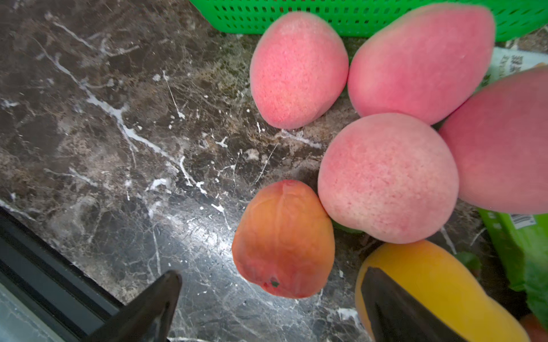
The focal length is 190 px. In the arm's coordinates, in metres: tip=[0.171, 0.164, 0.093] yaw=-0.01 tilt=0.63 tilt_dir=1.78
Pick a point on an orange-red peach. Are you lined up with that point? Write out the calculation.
Orange-red peach: at (283, 240)
Spot straight below the gripper: (278, 267)
Offset right in the picture ≈ 0.003 m
Offset up in the picture ≈ 0.014 m
Picture right, in the arm's axes = (cos(yaw), sin(yaw)) = (cos(-0.01), sin(-0.01)) = (1.000, -0.010)
Picture up, in the arm's axes = (-sin(yaw), cos(yaw)) = (0.010, 1.000)
Move = offset right × picture right + offset up × picture up = 0.003 × (1.000, -0.010) + 0.014 × (0.010, 1.000) = (0.003, 0.014) m
Goal = tip + move = (0.171, 0.164) + (0.003, 0.014) = (0.174, 0.178) m
Distance to move = √(0.003² + 0.014²) = 0.014 m
Lined up (within 0.02 m)? 0.014 < 0.02, so yes
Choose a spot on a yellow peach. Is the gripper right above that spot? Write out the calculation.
Yellow peach: at (444, 275)
Spot straight below the gripper: (278, 267)
Offset right in the picture ≈ 0.090 m
Offset up in the picture ≈ -0.001 m
Picture right, in the arm's axes = (cos(yaw), sin(yaw)) = (cos(-0.01), sin(-0.01)) = (1.000, -0.010)
Picture up, in the arm's axes = (-sin(yaw), cos(yaw)) = (0.010, 1.000)
Move = offset right × picture right + offset up × picture up = 0.090 × (1.000, -0.010) + (-0.001) × (0.010, 1.000) = (0.090, -0.002) m
Goal = tip + move = (0.171, 0.164) + (0.090, -0.002) = (0.261, 0.162) m
Distance to move = √(0.090² + (-0.002)²) = 0.090 m
Lined up (within 0.02 m)? 0.090 ≥ 0.02, so no
